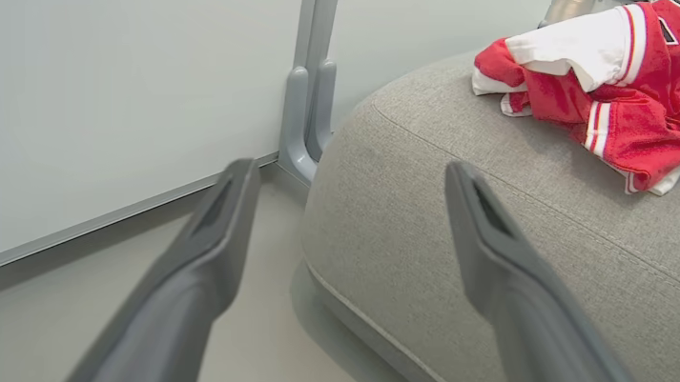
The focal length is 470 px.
Q: Give the depth of point (x=453, y=51) relative to the camera. In centimeters, please.
A: 105.7 cm.
Q: Point (x=351, y=97) and point (x=13, y=16): which one is nearer to the camera?
A: Point (x=13, y=16).
Q: how far away is point (x=149, y=307) from the camera in this shot
In centimeters, please.
A: 7.2 cm.
Q: Please estimate how far point (x=149, y=307) lies from point (x=453, y=51). In centimeters, please.
A: 108.2 cm.
Q: How far from the camera would you say point (x=566, y=361) is? In centimeters, please.
A: 6.9 cm.
